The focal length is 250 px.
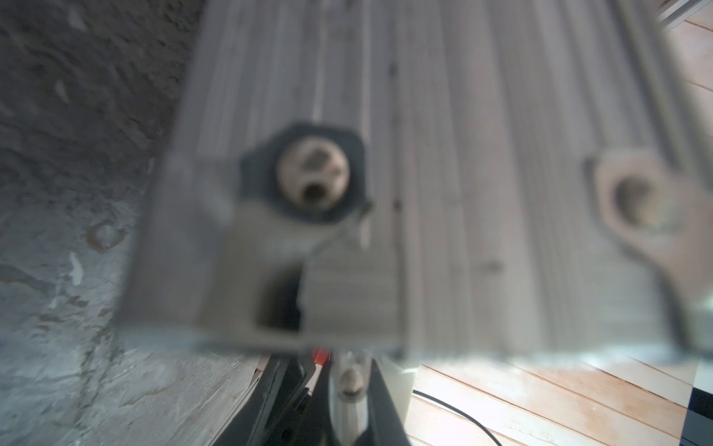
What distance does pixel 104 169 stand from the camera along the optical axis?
82 millimetres

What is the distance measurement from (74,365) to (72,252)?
0.163 ft

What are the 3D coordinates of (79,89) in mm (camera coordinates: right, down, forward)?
(-75, -36, 68)

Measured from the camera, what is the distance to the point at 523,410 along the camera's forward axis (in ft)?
1.80

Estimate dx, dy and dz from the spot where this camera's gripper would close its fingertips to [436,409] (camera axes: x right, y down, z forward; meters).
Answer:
(0.187, 0.318, 0.446)

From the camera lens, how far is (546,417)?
55.1 cm

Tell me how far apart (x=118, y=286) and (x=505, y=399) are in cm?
70.9

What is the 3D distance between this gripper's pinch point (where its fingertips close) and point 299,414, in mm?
56

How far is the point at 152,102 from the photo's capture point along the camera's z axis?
0.293 feet

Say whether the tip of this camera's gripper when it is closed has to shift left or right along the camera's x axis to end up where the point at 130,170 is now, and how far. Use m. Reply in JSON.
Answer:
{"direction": "left", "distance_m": 0.080}

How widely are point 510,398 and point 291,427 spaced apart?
2.087ft

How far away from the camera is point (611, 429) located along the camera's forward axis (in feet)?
1.82

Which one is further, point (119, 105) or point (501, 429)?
point (501, 429)

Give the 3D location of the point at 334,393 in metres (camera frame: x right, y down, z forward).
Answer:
(-0.004, 0.041, 0.066)

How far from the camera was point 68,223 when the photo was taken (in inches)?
3.06

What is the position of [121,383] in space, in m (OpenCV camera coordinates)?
(-0.118, 0.075, 0.127)

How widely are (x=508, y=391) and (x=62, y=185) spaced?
0.74 metres

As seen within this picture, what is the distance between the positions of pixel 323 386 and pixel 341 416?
1.3 cm

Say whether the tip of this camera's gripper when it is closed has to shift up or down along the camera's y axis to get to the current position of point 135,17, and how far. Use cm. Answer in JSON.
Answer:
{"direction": "up", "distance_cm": 11.0}

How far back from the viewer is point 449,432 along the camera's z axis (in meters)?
0.54

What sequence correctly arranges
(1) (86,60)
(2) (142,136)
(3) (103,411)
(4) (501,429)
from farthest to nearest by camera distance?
(4) (501,429) → (3) (103,411) → (2) (142,136) → (1) (86,60)

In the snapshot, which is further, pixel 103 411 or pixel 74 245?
pixel 103 411

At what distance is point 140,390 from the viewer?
14.5cm

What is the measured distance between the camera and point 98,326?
0.10m

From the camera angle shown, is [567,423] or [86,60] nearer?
[86,60]

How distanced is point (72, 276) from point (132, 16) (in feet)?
0.27

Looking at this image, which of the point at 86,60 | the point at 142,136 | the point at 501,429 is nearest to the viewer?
the point at 86,60
